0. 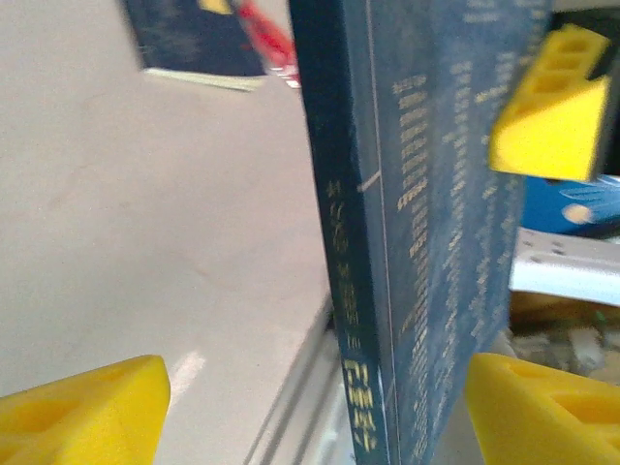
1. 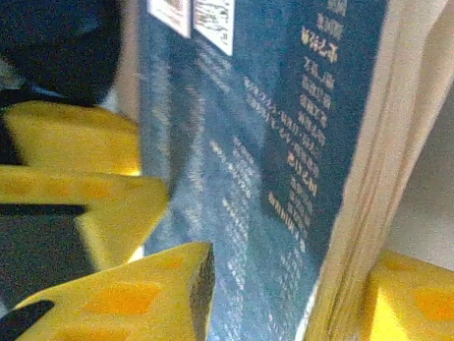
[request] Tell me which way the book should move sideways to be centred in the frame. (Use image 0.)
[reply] right
